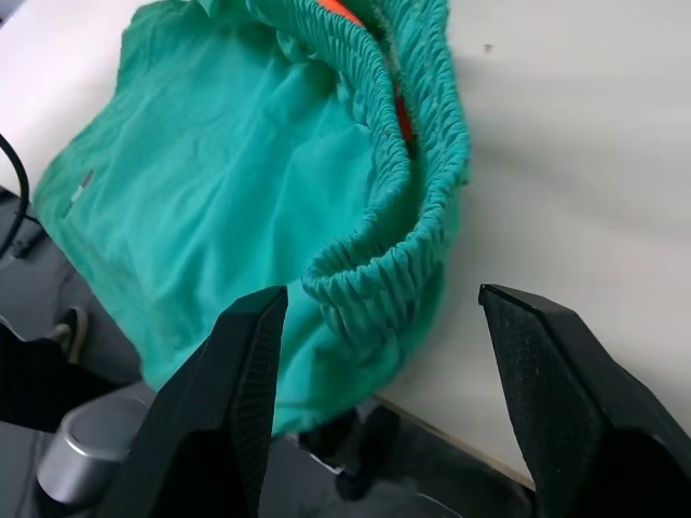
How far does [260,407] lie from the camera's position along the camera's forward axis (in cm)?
7.2

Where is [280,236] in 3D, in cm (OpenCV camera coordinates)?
(-2.3, -0.8, 16.2)

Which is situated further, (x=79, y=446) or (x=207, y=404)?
(x=79, y=446)

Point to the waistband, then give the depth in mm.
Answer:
(417, 232), 89 mm

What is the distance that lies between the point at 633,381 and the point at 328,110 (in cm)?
15.0

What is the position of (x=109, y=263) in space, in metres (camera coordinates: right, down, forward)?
(-0.122, 0.003, 0.224)

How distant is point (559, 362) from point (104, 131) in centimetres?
30.8

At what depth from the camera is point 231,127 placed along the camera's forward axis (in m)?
0.212

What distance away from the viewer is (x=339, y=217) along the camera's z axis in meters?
0.155

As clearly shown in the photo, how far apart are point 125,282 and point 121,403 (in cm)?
22.5

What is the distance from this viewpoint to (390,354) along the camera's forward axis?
11.4 cm

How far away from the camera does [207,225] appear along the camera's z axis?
17.8cm

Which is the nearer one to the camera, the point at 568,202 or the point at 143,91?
the point at 568,202

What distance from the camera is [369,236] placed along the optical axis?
0.321 ft

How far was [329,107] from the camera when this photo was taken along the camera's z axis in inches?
7.12

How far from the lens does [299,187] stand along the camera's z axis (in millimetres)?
166

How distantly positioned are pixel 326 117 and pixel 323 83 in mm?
20

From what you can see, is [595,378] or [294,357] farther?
[294,357]
